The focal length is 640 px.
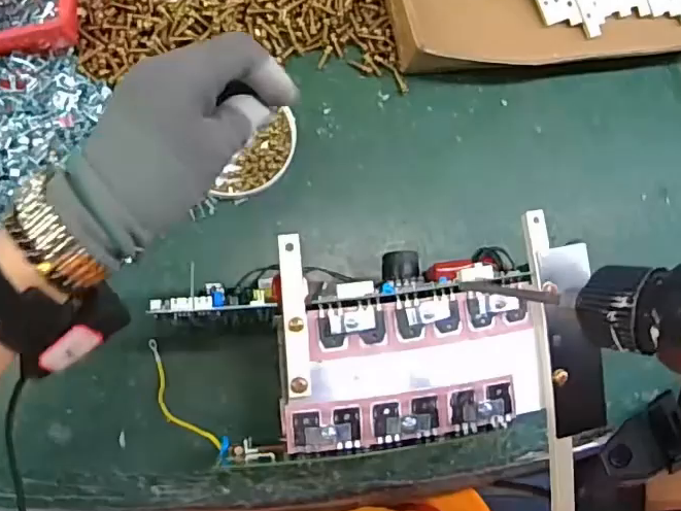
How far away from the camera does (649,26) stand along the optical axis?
557 mm

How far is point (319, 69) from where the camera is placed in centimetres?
51.6

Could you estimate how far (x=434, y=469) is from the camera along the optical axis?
47.5cm

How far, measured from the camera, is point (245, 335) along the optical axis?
0.48 metres

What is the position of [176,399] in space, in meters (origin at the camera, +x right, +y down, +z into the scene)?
(-0.118, 0.112, 0.460)

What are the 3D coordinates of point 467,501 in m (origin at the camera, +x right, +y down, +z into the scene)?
(0.129, 0.242, 0.578)

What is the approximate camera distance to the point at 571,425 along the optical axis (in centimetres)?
36.9

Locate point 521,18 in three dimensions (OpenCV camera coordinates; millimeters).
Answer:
(174, -208, 543)

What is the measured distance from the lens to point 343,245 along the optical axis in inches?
19.60

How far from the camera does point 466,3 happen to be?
20.84 inches

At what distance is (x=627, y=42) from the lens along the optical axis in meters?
0.55

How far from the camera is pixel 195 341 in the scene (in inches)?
18.58
